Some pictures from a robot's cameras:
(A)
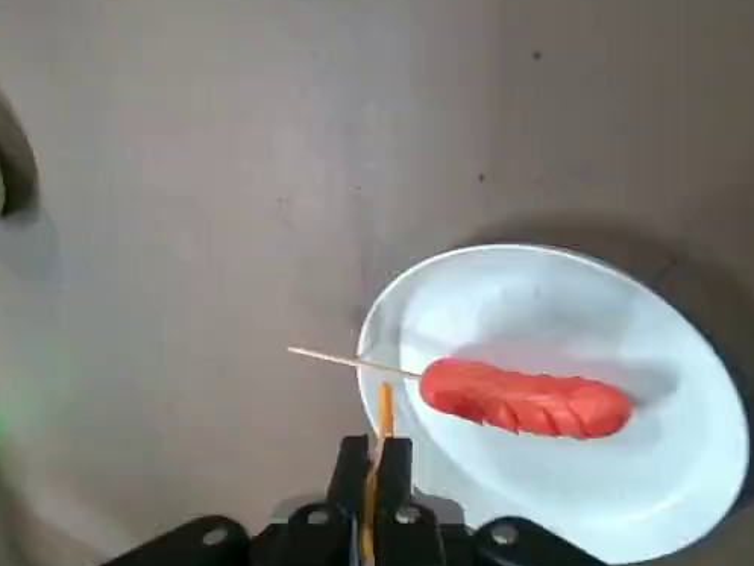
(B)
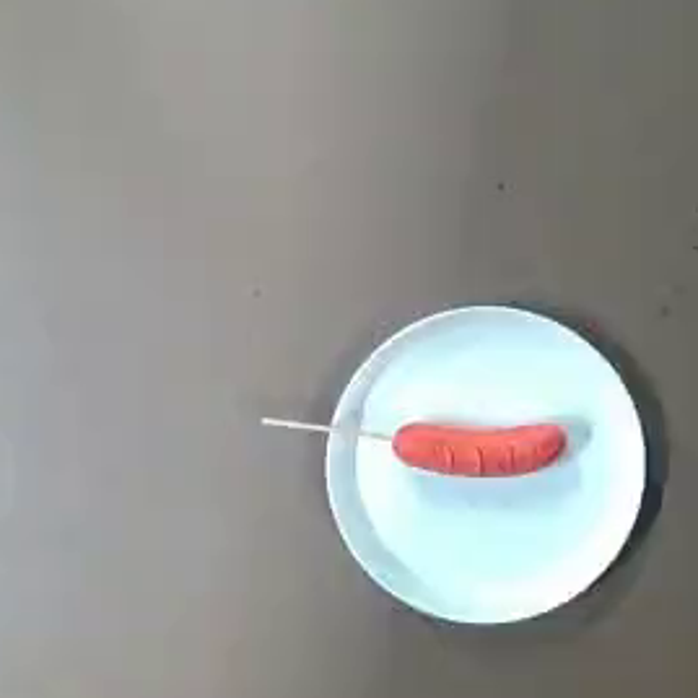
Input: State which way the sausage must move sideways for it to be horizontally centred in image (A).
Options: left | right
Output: left
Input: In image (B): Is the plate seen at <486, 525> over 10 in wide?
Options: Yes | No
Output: No
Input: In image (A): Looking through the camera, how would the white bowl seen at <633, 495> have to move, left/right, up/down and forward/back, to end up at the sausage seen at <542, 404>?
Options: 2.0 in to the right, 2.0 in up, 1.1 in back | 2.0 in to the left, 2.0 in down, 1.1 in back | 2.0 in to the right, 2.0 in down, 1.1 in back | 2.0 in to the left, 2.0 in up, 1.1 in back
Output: 2.0 in to the left, 2.0 in up, 1.1 in back
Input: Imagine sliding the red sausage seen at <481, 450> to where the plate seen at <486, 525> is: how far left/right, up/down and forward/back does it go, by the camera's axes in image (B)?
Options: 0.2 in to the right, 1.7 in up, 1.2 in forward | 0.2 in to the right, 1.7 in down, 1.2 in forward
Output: 0.2 in to the right, 1.7 in down, 1.2 in forward
